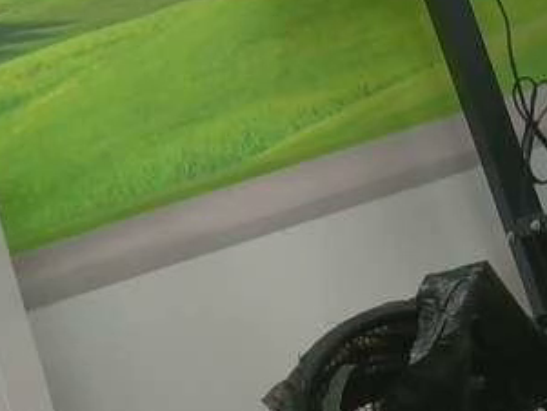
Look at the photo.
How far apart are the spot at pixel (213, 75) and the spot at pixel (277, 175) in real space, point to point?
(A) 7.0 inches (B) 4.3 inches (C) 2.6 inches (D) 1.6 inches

A

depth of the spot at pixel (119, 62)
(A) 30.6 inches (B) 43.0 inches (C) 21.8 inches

B

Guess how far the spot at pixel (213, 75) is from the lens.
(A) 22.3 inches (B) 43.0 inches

B

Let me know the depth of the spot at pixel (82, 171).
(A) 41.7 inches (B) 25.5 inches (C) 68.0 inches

A

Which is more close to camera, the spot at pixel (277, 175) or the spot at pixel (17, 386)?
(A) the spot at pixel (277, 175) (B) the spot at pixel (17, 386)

B

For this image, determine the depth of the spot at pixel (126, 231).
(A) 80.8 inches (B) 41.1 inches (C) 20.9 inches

B

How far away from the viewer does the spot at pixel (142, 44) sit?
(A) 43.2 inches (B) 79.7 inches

A

